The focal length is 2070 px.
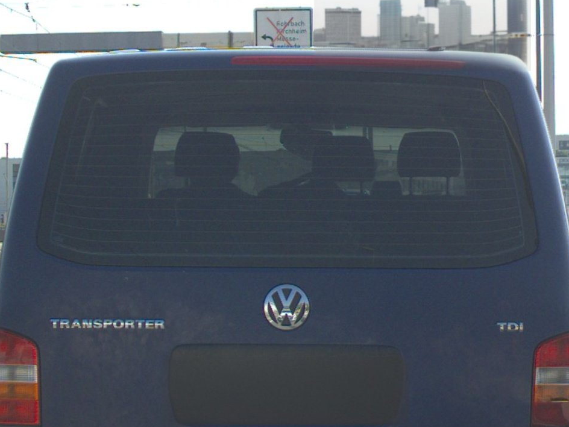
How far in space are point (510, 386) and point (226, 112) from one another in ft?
3.63

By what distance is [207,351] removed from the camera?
5.77 m

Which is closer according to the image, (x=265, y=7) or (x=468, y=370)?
(x=468, y=370)

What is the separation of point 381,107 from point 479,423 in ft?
3.05

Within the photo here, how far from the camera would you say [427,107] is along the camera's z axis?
5869 mm

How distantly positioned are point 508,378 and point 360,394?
1.38ft

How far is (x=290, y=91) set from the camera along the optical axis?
592 centimetres

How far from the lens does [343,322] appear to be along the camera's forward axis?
5.77 metres

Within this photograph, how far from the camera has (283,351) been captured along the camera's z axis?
5.78m

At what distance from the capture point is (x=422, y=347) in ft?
18.9

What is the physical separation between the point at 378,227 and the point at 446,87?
455 mm

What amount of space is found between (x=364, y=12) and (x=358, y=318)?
7144 centimetres

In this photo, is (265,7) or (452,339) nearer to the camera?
(452,339)

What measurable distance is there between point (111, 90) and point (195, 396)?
0.91 m

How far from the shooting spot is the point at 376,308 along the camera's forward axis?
5.78m

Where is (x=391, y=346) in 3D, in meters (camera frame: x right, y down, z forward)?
(0.30, 0.37, 5.75)

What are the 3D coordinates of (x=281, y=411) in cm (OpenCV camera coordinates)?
(-1, 54, 573)

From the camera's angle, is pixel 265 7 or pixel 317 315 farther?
pixel 265 7

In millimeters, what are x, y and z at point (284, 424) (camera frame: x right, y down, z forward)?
(1, 587, 5801)

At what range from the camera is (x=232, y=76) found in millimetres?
5901

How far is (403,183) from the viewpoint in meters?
5.83
